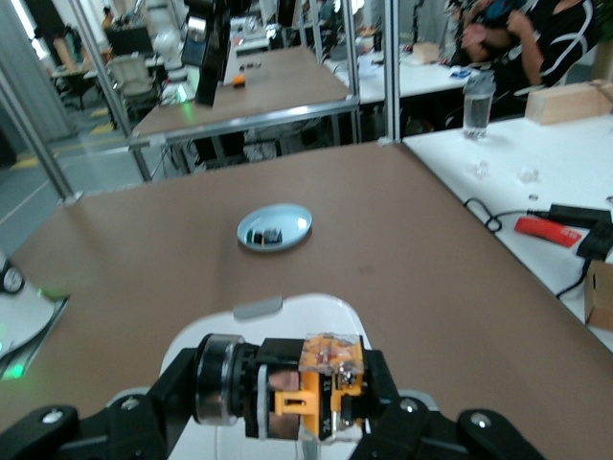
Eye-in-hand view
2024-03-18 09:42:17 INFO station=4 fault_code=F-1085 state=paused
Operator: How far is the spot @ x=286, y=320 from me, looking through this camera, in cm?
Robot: 46 centimeters
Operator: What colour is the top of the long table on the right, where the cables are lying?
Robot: White
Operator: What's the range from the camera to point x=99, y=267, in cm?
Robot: 90 centimeters
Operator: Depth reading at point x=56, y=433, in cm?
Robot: 10 centimeters
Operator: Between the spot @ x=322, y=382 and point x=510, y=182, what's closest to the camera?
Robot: the spot @ x=322, y=382
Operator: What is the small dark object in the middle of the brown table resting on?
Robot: The small dark object is resting on a round plate.
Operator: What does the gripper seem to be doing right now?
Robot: It seems to be holding an orange and clear part above a white object on the table.
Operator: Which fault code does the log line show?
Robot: F-1085
